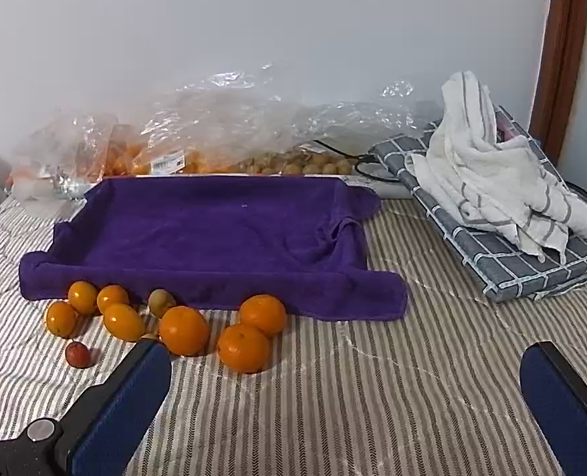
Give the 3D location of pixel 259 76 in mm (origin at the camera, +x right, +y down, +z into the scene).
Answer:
(-55, -236, 574)

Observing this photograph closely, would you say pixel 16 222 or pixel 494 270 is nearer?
pixel 494 270

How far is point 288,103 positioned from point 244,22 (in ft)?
0.495

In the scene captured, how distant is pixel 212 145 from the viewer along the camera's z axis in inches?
23.77

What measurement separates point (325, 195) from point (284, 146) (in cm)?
12.0

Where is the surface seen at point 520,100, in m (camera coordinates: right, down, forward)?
(0.402, -0.249, 0.631)

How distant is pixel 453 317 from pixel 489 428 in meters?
0.124

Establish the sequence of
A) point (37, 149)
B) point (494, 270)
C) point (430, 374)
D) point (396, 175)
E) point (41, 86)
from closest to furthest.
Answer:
point (430, 374), point (494, 270), point (396, 175), point (37, 149), point (41, 86)

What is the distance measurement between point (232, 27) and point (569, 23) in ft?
1.814

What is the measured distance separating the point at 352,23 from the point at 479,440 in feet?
1.892

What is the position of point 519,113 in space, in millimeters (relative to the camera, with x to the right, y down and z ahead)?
(405, -227, 645)

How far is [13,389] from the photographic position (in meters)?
0.291

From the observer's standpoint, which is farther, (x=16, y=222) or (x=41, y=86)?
(x=41, y=86)

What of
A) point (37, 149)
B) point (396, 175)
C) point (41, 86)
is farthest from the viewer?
point (41, 86)

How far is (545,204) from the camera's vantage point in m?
0.400

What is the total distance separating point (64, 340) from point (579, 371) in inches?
18.83

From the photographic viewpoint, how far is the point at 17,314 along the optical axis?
1.222ft

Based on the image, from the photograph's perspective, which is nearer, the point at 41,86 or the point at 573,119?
the point at 573,119

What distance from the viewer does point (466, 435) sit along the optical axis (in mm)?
258

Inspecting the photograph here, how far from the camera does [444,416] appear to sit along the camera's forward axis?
0.898 ft

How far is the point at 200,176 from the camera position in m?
0.543

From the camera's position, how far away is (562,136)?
60.6cm

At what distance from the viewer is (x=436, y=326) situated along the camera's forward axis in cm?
35.4
